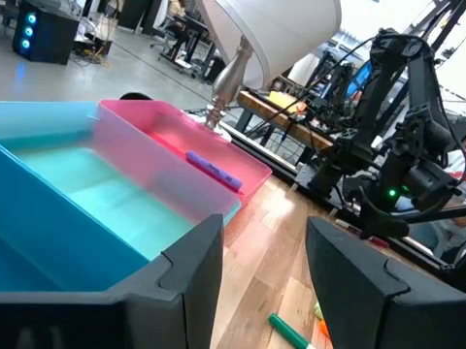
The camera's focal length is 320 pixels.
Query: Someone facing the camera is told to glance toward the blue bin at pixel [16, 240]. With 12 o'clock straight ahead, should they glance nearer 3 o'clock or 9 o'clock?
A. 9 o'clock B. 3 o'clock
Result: B
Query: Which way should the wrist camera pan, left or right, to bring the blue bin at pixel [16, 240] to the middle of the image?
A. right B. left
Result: B
